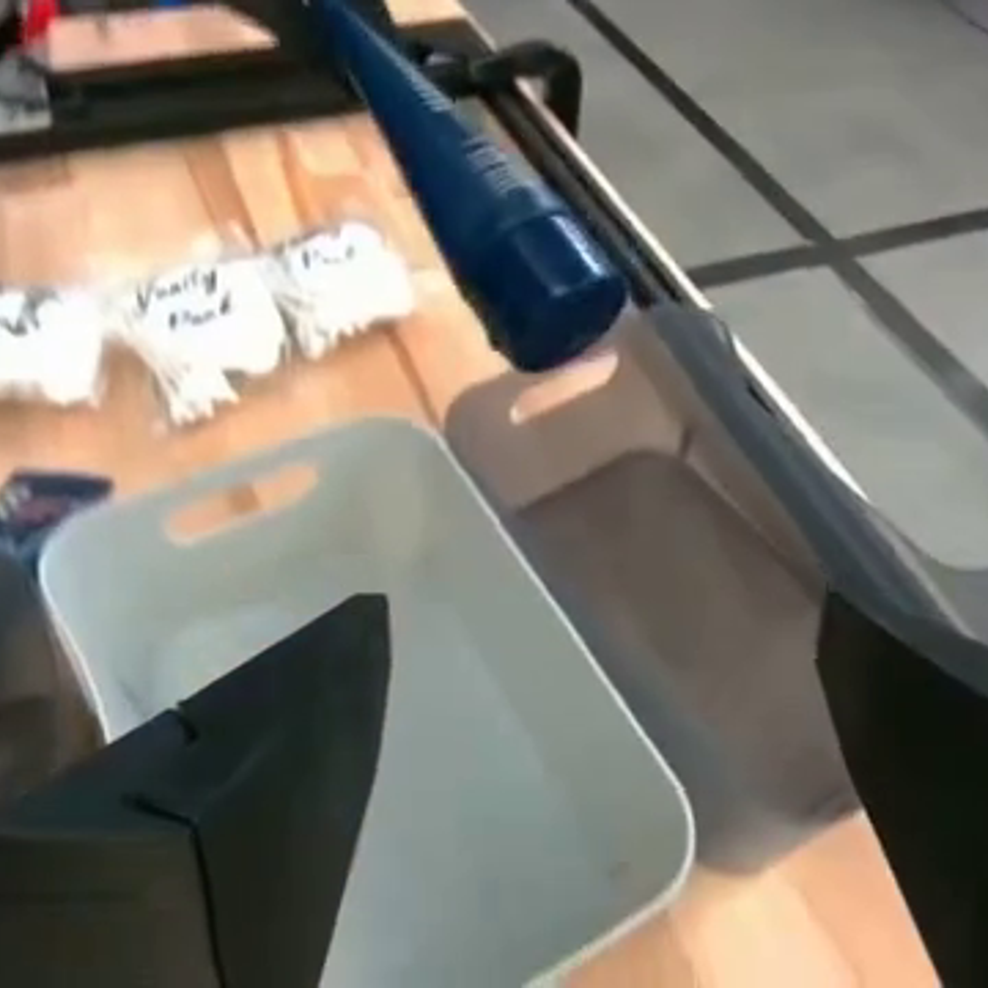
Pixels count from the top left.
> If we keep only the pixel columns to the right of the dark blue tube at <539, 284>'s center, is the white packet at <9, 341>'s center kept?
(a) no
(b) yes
a
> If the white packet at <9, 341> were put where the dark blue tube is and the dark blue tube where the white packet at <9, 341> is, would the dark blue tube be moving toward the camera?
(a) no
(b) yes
a
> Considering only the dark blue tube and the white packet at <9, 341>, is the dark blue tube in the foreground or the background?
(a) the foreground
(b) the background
a
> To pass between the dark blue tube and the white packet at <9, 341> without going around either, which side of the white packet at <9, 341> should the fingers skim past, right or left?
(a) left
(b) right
b
